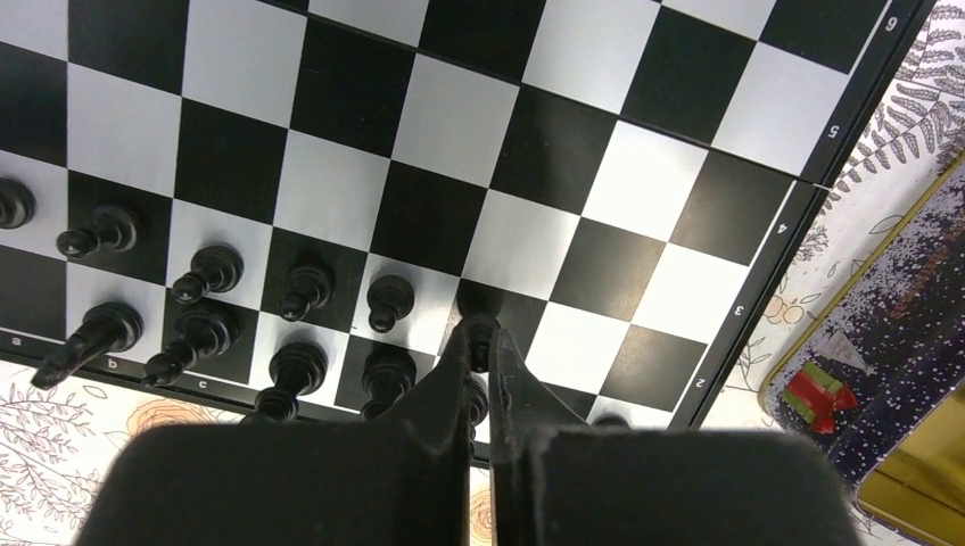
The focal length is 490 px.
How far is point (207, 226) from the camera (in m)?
0.157
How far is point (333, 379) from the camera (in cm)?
17.9
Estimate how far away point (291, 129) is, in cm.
14.7
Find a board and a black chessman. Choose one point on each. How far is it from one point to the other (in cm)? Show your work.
Board: at (565, 156), depth ≈ 15.3 cm
Black chessman: at (108, 332), depth ≈ 15.7 cm
Offset in the image plane ≈ 15.7 cm
Depth offset = 15.7 − 15.3 = 0.4 cm
Straight-line distance = √(offset in the image plane² + depth offset²) = √(15.7² + 0.4²) = 15.7 cm
